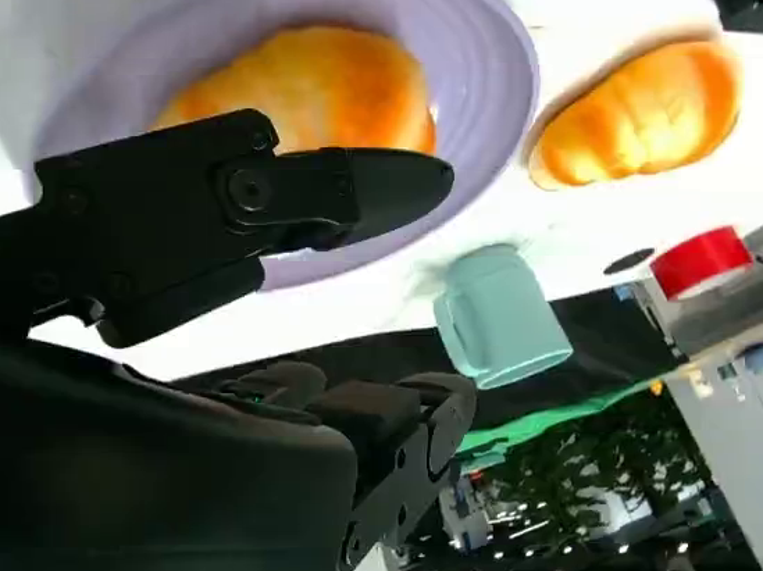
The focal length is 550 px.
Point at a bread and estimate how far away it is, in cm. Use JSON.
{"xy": [334, 86], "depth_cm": 16.7}
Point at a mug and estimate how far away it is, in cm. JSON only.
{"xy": [501, 331], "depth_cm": 39.7}
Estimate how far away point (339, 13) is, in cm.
17.6
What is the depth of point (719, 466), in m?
2.024
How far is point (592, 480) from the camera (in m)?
3.763
